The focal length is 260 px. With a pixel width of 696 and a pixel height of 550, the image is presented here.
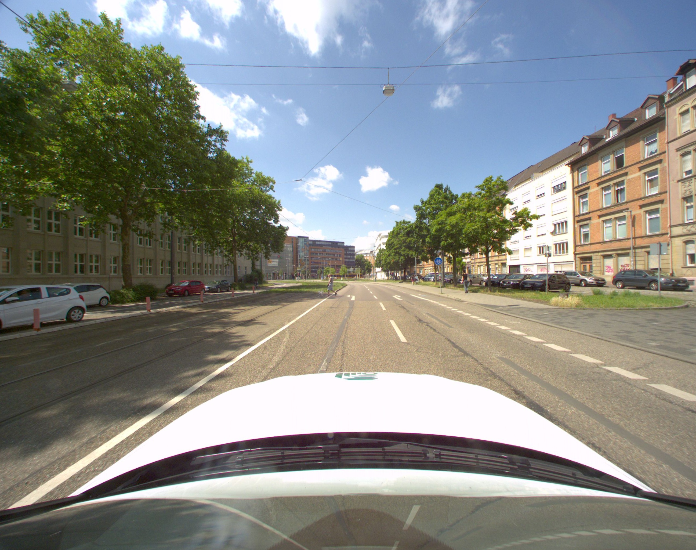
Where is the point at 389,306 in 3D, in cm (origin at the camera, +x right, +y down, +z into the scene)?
(183, 163, 1308)

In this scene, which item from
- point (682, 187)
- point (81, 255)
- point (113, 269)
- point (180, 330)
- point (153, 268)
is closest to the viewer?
point (180, 330)

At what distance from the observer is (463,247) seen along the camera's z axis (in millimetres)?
22308

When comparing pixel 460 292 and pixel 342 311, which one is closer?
pixel 342 311

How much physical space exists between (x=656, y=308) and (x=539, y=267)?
101ft

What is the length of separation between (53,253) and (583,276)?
49.6 m

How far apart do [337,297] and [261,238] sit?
1030 inches

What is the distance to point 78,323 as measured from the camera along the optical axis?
9.83 metres

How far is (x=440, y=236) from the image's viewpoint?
2616 cm

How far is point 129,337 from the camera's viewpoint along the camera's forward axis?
703 cm

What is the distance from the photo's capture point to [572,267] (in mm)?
32405

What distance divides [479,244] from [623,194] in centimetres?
1966

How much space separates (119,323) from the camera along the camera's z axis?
371 inches

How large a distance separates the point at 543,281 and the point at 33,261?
40145mm

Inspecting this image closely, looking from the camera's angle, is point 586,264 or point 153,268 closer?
point 586,264

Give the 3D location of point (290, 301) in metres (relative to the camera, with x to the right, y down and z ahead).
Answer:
(-3.88, 1.73, 16.16)

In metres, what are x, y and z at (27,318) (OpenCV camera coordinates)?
(-10.56, 1.43, 8.45)

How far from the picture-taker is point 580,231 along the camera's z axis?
3101 cm

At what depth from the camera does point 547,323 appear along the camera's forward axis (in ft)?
28.2

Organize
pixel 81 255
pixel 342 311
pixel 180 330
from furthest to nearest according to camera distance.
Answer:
1. pixel 81 255
2. pixel 342 311
3. pixel 180 330

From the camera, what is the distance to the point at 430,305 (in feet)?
44.2

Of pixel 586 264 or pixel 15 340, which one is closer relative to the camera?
pixel 15 340

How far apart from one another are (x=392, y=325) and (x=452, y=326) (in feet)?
5.93
